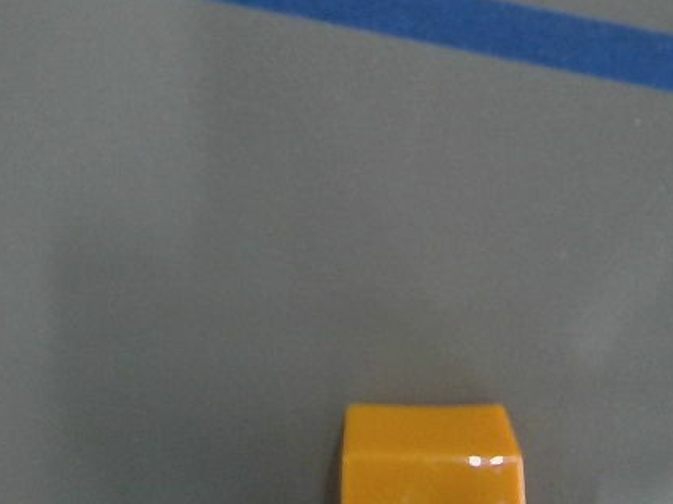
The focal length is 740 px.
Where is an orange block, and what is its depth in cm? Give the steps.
Position in the image: (431, 474)
Endpoints: (342, 493), (524, 493)
Size in the image = 524 - 342 = 182 px
Physical size ≈ 3.1 cm
Depth = focal length × physical size / size in the image = 740 × 3.1 / 182 = 12.6 cm
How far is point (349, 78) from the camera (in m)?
0.133
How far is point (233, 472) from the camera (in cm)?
14.7
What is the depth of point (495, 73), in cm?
13.3
